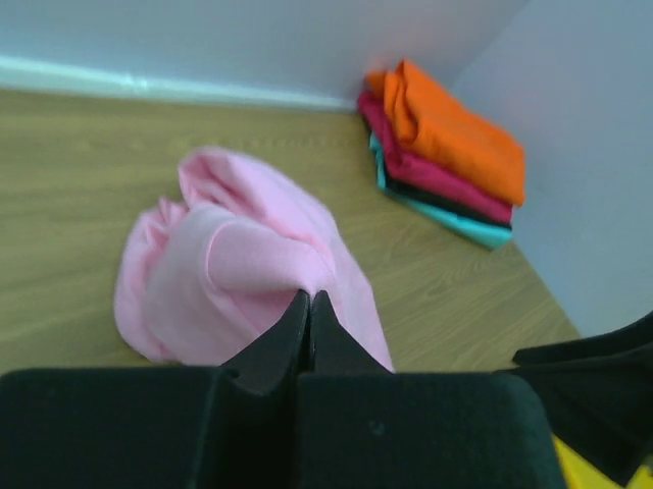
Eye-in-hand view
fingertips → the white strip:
387 mm
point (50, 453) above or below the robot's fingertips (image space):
below
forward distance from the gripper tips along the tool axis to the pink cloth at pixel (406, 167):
328 mm
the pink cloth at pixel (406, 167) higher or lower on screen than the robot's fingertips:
higher
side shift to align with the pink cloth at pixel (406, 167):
106 mm to the right
